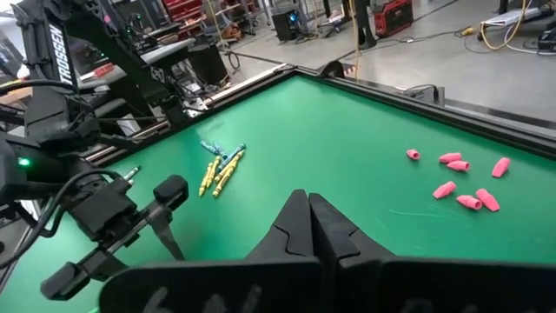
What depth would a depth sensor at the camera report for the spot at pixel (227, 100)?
about 32.4 inches
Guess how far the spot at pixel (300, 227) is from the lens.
about 3.0 inches
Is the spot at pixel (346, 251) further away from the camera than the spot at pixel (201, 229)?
no
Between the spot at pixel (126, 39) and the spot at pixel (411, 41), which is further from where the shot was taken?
the spot at pixel (411, 41)
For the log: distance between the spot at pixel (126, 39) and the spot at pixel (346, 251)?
about 25.9 inches
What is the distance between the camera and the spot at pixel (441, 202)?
about 12.7 inches
